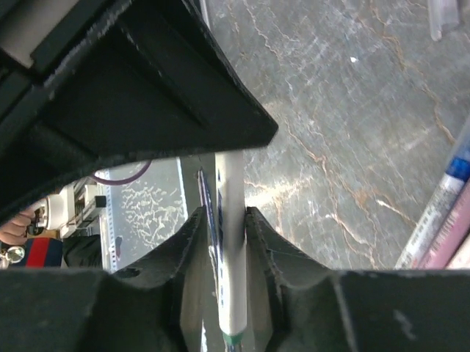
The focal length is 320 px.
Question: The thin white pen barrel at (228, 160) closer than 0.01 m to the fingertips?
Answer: No

